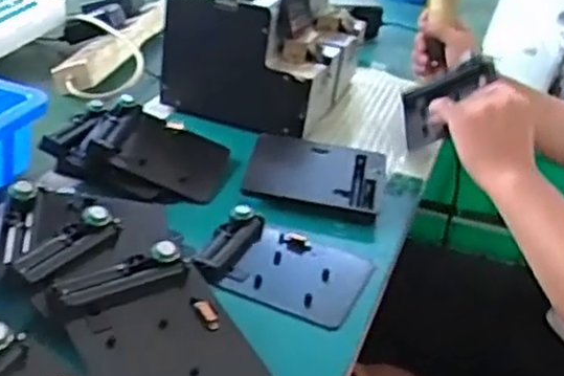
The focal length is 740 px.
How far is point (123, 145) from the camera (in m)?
0.72
